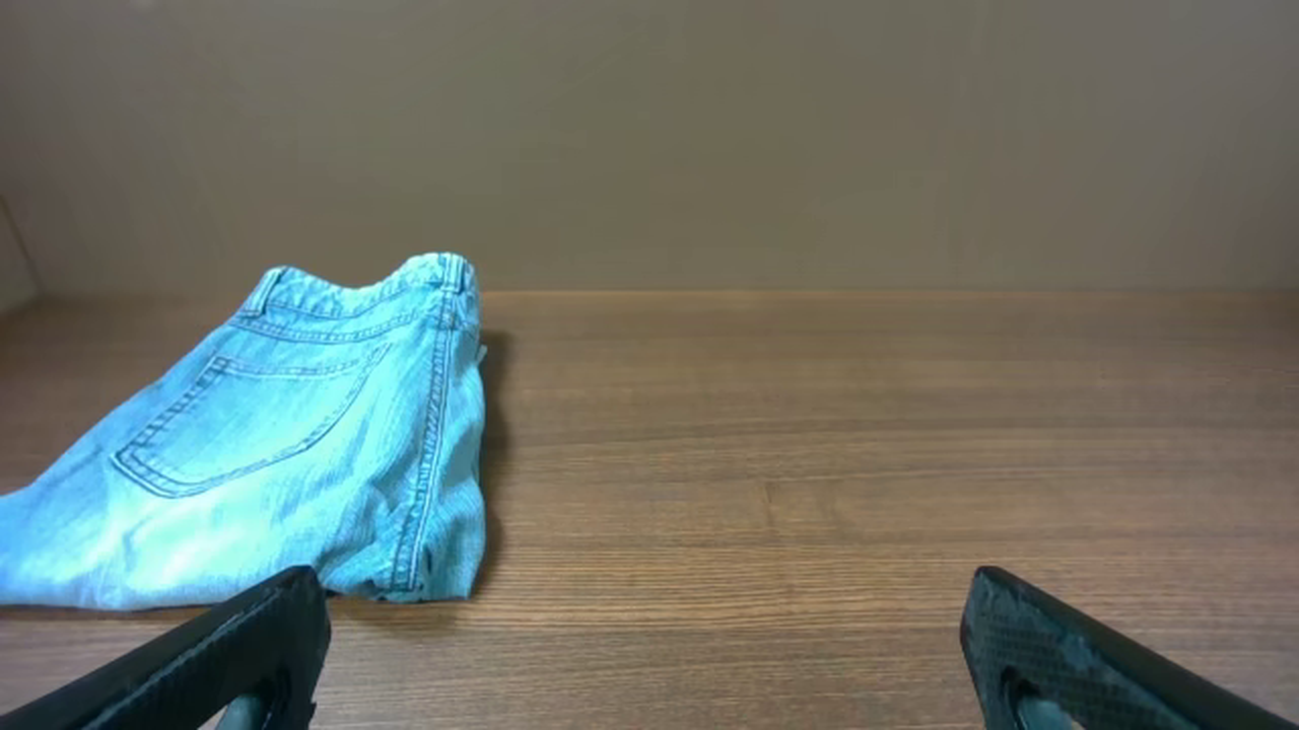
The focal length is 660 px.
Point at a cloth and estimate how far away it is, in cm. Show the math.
Position in the image: (287, 457)
Opposite edges: (83, 437), (481, 426)
Size in the image = sqrt((481 - 83)^2 + (437 - 426)^2) = 398 px
True size: about 22.0 cm
Distance from the camera = focal length * true size / size in the image = 660 * 22.0 / 398 = 36.5 cm
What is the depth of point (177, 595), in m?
0.289
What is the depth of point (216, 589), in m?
0.288
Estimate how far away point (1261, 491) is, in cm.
38.5
